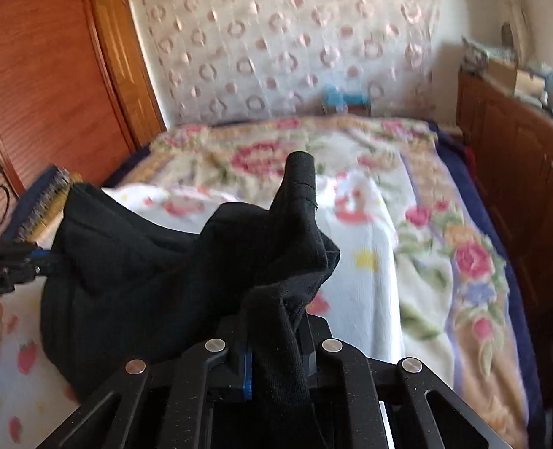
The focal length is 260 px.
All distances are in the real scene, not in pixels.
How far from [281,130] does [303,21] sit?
937 mm

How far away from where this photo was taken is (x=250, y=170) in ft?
3.199

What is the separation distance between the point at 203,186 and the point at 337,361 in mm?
937

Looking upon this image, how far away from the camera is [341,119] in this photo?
3.982 feet

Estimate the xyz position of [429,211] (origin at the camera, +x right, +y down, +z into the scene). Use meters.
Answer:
(0.449, -0.042, 0.678)

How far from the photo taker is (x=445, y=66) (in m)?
1.289

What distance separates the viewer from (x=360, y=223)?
327 millimetres

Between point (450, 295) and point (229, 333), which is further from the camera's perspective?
point (450, 295)

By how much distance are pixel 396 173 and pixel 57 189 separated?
3.202ft

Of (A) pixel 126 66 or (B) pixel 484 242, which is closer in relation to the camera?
(B) pixel 484 242

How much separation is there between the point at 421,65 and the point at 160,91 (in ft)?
6.815

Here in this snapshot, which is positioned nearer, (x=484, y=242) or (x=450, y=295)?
(x=450, y=295)

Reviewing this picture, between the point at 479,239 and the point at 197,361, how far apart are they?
0.766 m

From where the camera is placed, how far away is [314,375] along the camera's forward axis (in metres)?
0.075

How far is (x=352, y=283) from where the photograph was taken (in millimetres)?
259

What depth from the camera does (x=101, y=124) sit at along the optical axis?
101.0cm

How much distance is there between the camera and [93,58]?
848mm

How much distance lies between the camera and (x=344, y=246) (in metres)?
0.296

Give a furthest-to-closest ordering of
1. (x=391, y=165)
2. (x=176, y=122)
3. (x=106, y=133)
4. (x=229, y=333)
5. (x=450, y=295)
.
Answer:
(x=176, y=122)
(x=106, y=133)
(x=391, y=165)
(x=450, y=295)
(x=229, y=333)

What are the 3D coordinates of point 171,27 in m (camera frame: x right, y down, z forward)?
(-0.805, -1.556, 1.510)

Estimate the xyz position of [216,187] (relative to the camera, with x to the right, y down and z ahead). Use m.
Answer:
(-0.215, -0.133, 0.919)

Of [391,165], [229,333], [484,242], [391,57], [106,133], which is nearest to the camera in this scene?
[229,333]

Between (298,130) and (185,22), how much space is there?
1.382 m
